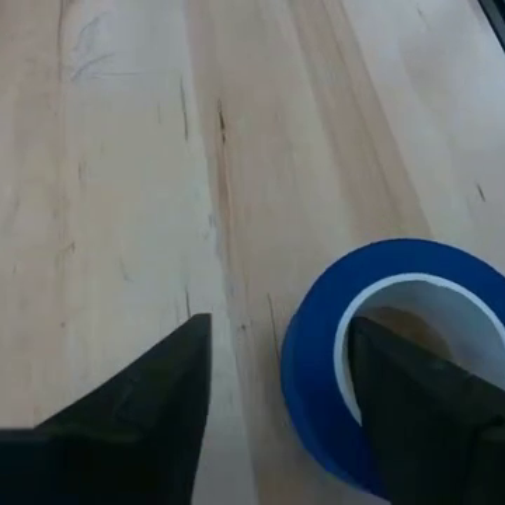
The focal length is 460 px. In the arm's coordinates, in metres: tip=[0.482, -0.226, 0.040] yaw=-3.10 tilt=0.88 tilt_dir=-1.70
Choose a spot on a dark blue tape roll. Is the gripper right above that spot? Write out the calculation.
Dark blue tape roll: pixel (327, 428)
Spot straight below the gripper: (265, 354)
Error right in the image: about 0.007 m
Error up in the image: about -0.021 m
Image right, in the arm's axes = (cos(yaw), sin(yaw)) = (cos(-3.10), sin(-3.10)) = (-0.999, -0.042)
Image up, in the arm's axes = (-sin(yaw), cos(yaw)) = (0.042, -0.999)
Move = error right * image right + error up * image up = 0.007 * (-0.999, -0.042) + (-0.021) * (0.042, -0.999) = (-0.008, 0.021) m
Goal = tip + move = (0.482, -0.226) + (-0.008, 0.021) = (0.474, -0.205) m
Distance to move = sqrt((-0.008)^2 + 0.021^2) = 0.022 m
Lined up (within 0.02 m)? 0.022 >= 0.02, so no
